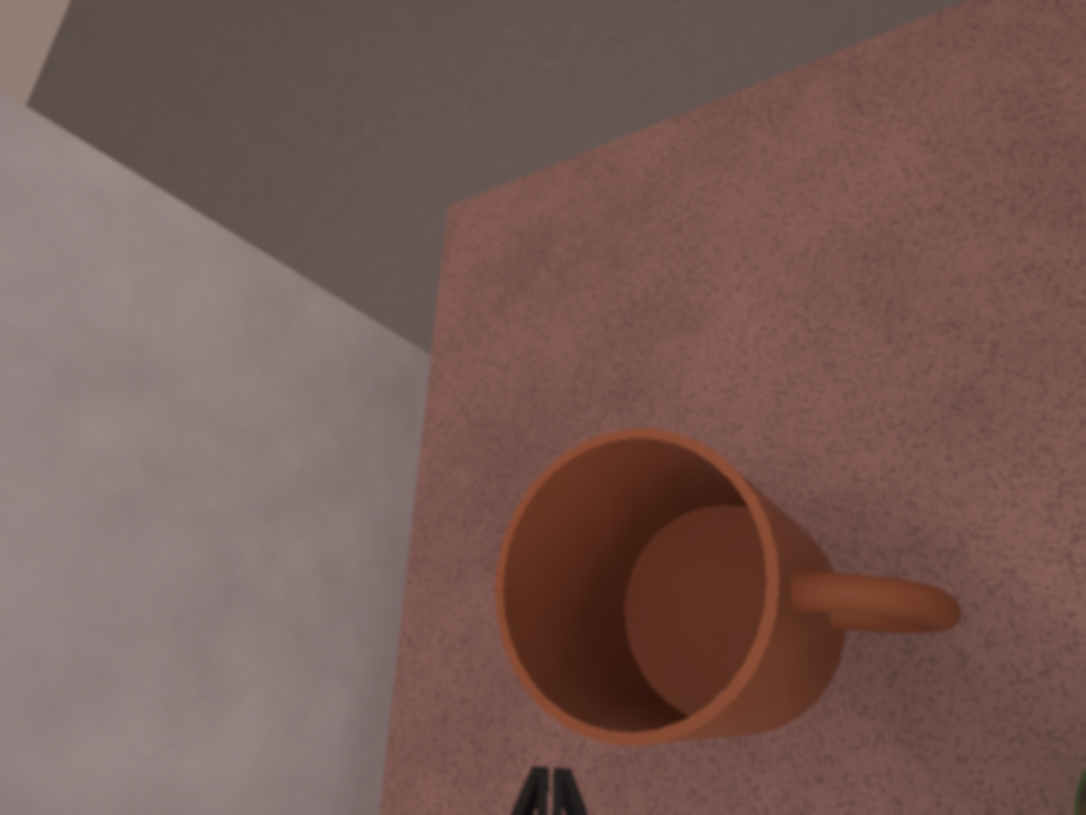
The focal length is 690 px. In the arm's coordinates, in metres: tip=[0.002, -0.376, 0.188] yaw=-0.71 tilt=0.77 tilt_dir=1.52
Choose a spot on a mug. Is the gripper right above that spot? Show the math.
Mug: pixel (679, 597)
Where the gripper would land if lowered vertically: (788, 744)
Offset right in the picture ~ -0.036 m
Offset up in the picture ~ 0.050 m
Picture right, in the arm's axes = (cos(yaw), sin(yaw)) = (cos(-0.71), sin(-0.71)) = (0.758, -0.652)
Picture up, in the arm's axes = (-sin(yaw), cos(yaw)) = (0.652, 0.758)
Move = offset right * picture right + offset up * picture up = -0.036 * (0.758, -0.652) + 0.050 * (0.652, 0.758) = (0.005, 0.061) m
Goal = tip + move = (0.002, -0.376) + (0.005, 0.061) = (0.007, -0.315) m
Distance to move = sqrt(0.005**2 + 0.061**2) = 0.061 m
Lined up (within 0.02 m)? 0.061 >= 0.02, so no
